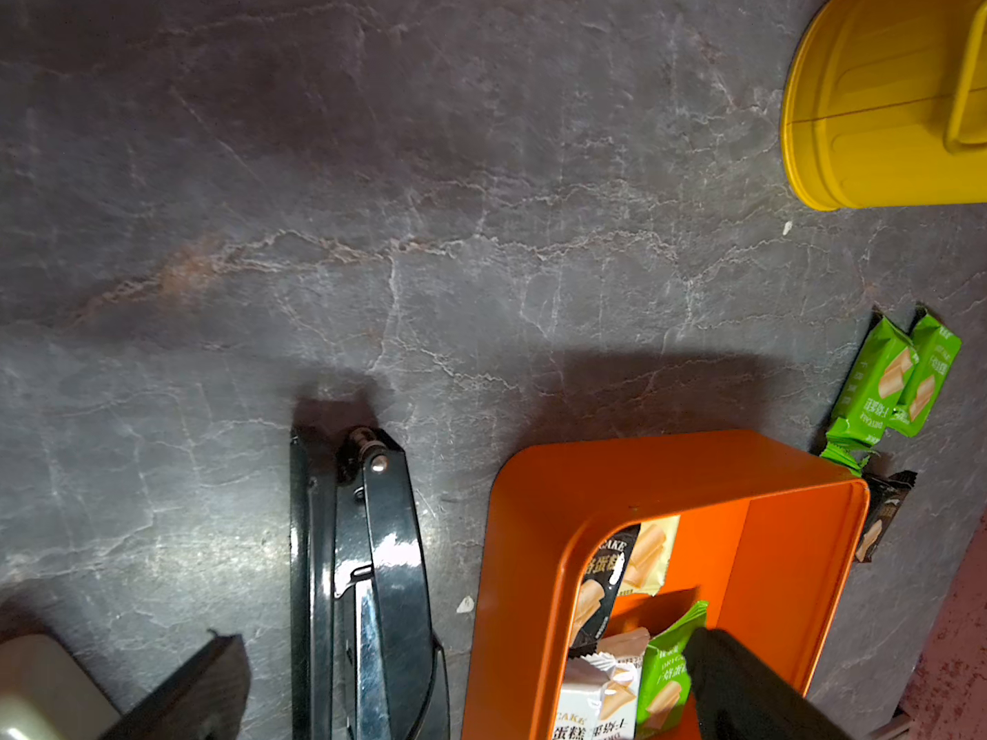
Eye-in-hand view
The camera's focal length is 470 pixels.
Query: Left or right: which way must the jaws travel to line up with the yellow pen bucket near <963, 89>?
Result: right
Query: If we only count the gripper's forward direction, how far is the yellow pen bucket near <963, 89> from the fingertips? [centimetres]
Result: 12.3
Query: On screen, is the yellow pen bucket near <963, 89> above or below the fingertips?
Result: above
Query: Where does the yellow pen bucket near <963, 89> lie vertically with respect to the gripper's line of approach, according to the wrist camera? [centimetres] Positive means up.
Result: 10.3
